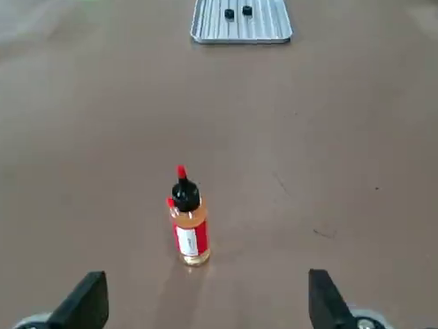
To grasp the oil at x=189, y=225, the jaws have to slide left.
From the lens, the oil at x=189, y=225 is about 11.5 in away.
